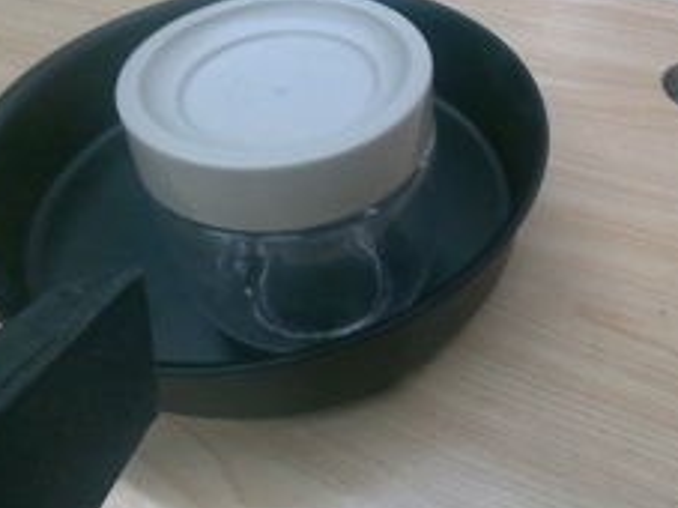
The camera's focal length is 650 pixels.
Which one is deeper in the image, the round black pan near 40,138 or pixel 303,132? Use a full sentence. Between pixel 303,132 and the round black pan near 40,138, the one lying at greater depth is the round black pan near 40,138.
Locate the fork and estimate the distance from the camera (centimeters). I can't tell, because I don't see any fork.
What distance separates the broad off-white lid near 279,97 from pixel 219,345? Use a full sentence. The distance separating the broad off-white lid near 279,97 and pixel 219,345 is roughly 9.4 centimetres.
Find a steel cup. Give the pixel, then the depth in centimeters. I don't see a steel cup.
Find a jar. Give the pixel, then the depth in centimeters. 279,171, 13.9 centimetres
